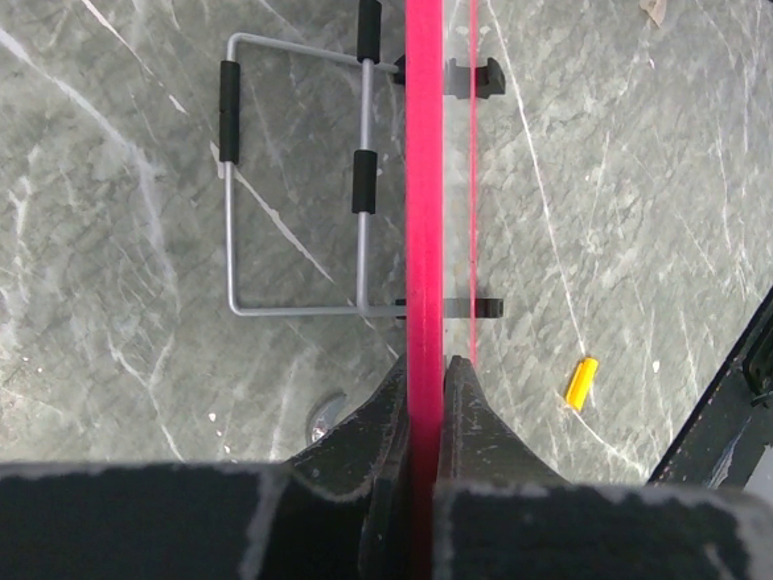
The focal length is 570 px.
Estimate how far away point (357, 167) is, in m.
0.348
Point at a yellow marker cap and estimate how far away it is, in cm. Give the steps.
Location: (584, 371)
Opposite edges: (571, 406), (591, 359)
Size in the image = √((591 - 571)² + (406 - 359)²) = 51 px
Real size ≈ 4.1 cm
Distance from the camera = focal length · real size / size in the image = 570 · 4.1 / 51 = 45.8 cm
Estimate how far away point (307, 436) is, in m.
0.340
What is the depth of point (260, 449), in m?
0.327
